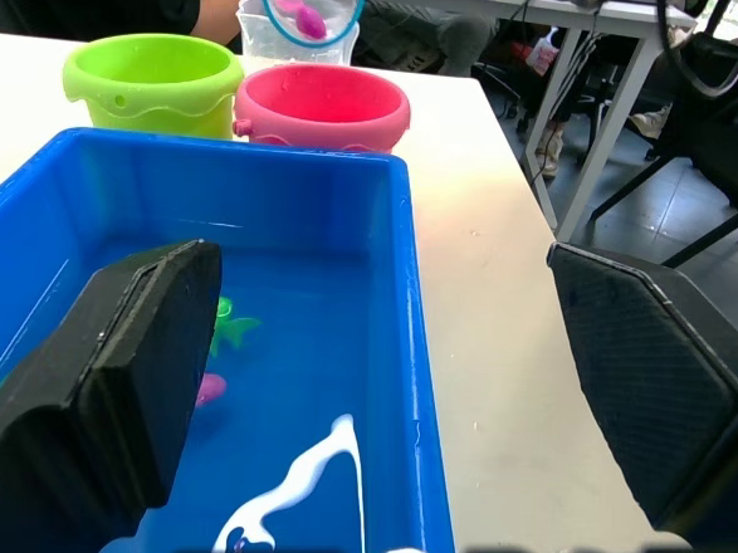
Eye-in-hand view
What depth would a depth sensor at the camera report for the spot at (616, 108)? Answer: About 1.202 meters
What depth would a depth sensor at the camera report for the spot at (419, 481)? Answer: About 0.137 meters
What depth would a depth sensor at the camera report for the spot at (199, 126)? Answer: About 0.315 meters
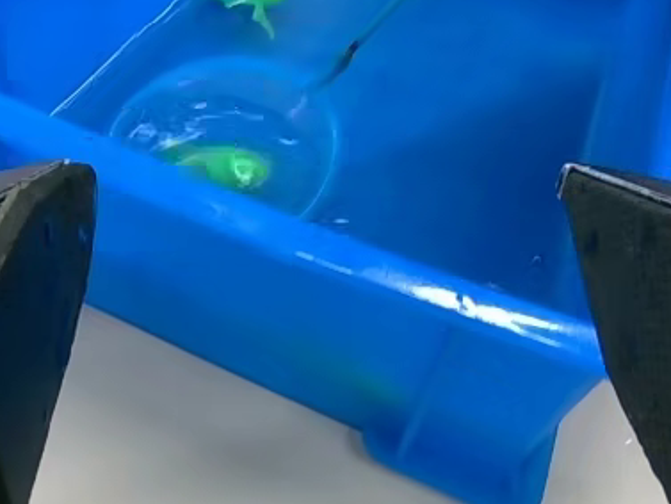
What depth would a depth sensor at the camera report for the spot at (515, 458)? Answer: About 0.185 meters
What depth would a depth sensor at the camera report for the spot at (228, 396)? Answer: About 0.208 meters
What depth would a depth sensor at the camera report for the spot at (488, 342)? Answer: About 0.146 meters
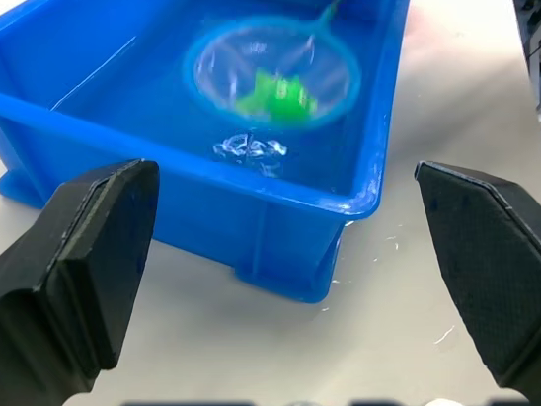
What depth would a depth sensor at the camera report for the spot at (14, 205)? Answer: About 0.209 meters
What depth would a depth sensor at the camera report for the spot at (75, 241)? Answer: About 0.059 meters
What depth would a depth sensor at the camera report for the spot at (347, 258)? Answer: About 0.216 meters
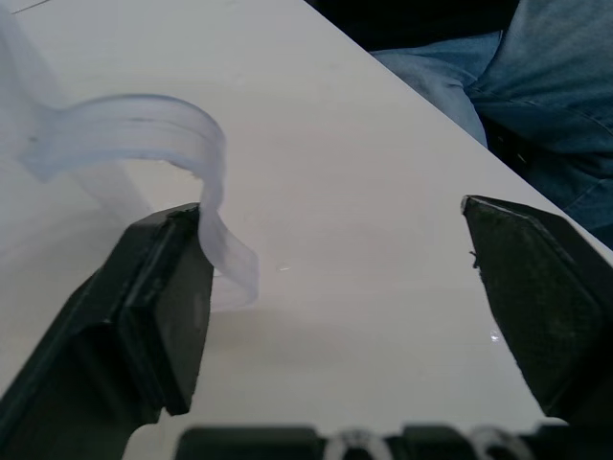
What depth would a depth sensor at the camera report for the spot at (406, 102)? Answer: About 0.222 meters
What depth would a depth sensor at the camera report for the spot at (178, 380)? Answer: About 0.066 meters
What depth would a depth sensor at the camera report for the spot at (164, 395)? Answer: About 0.064 meters
